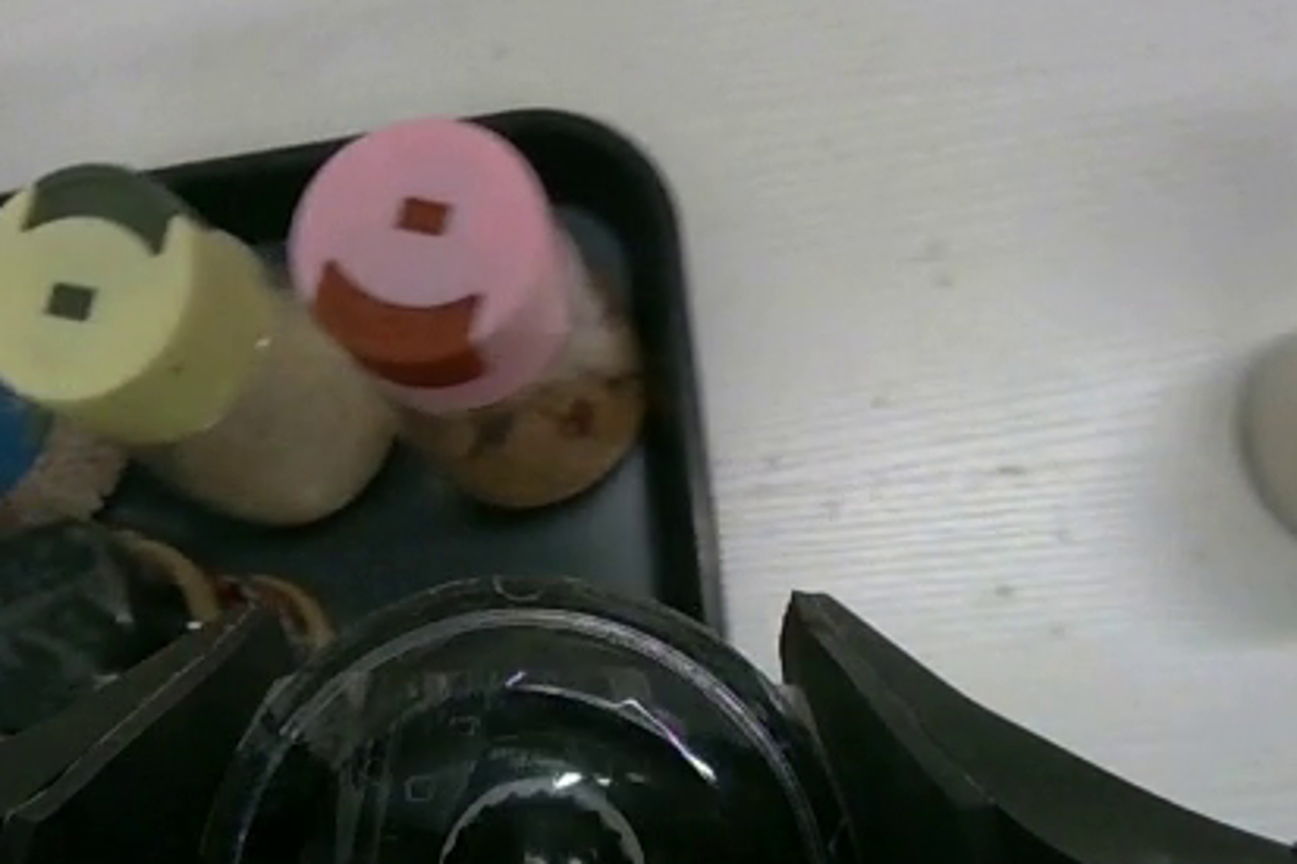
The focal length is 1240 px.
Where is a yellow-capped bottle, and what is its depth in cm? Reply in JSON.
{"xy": [124, 315], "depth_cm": 22.5}
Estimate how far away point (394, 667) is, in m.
0.121
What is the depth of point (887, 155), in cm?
32.3
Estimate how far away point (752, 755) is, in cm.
11.5
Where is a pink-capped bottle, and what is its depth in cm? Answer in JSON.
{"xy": [431, 256], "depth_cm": 21.8}
